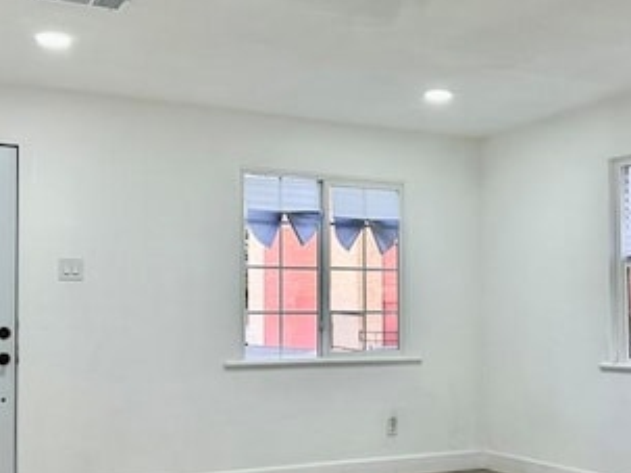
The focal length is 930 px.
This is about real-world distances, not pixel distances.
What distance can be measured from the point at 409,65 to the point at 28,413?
294cm

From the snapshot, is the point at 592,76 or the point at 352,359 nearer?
the point at 592,76

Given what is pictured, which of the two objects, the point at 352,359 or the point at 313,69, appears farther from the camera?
the point at 352,359

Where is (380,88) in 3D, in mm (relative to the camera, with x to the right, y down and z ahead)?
(389, -873, 5570)

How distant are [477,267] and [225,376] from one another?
2.11 metres

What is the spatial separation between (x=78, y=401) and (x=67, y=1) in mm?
2486

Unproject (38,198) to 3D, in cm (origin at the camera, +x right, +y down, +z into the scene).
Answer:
(-161, -21, 567)

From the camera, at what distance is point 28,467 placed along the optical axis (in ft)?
18.0

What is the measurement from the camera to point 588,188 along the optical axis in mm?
5841

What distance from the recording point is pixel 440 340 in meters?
6.76

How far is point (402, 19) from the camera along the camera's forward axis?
432cm

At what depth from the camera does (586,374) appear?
5764 mm

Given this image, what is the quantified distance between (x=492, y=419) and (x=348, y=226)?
1.78 m

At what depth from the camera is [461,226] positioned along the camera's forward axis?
22.7 ft

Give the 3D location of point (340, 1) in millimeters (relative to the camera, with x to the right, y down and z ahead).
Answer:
(114, -1013, 4093)

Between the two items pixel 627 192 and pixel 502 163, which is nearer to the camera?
pixel 627 192

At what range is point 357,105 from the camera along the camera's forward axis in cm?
599

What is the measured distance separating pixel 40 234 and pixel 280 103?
1.64m

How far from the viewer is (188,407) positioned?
19.4ft

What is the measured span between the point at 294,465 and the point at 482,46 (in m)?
3.02

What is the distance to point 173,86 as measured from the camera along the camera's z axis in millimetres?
5619
